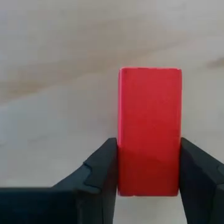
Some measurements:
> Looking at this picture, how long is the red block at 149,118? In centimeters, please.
6.0 cm.
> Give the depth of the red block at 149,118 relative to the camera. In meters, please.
0.093 m.
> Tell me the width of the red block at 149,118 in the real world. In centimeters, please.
2.9 cm.
